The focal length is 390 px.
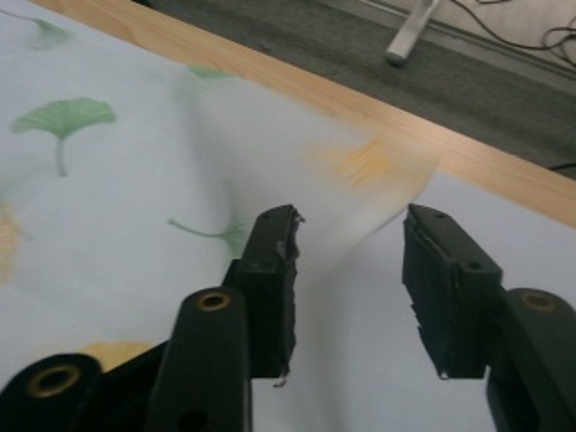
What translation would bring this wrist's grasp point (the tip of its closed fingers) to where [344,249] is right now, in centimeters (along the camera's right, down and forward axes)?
(1.4, 1.2, 10.5)

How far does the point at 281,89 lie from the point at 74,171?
146mm

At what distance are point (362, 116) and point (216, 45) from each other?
0.13 meters

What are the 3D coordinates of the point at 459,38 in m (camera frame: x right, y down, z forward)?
(0.627, -0.647, 1.374)

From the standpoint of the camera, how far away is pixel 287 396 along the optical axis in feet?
0.58

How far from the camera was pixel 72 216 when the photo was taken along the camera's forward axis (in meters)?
0.22

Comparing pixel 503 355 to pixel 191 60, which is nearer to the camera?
pixel 503 355

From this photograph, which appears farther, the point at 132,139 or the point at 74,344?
the point at 132,139

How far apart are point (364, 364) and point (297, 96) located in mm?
188

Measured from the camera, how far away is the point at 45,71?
0.27 meters

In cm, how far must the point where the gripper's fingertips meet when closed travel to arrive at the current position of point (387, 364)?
10.7

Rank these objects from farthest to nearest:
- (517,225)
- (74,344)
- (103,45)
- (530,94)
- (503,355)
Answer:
1. (530,94)
2. (103,45)
3. (517,225)
4. (74,344)
5. (503,355)

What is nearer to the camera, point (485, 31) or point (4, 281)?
point (4, 281)

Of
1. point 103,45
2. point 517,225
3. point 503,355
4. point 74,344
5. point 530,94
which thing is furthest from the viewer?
point 530,94

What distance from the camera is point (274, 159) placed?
24.6 centimetres

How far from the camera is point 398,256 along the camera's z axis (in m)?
0.21

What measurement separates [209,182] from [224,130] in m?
0.04

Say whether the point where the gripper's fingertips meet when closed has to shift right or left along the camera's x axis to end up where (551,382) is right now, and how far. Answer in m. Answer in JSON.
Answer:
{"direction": "right", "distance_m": 0.018}

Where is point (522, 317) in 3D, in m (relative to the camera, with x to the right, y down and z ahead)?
(0.039, 0.017, 0.062)

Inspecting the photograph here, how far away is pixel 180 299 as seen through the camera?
0.20 meters

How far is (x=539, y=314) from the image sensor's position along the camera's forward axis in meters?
0.06

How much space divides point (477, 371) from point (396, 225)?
0.496 ft

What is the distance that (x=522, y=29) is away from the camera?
4.695 feet

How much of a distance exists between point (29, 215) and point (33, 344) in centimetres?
7.2

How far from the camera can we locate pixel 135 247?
0.21 meters

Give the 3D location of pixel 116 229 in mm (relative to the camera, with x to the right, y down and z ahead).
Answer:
(-92, 7, 218)

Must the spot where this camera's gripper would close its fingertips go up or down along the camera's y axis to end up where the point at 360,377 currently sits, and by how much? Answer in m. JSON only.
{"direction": "down", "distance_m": 0.071}
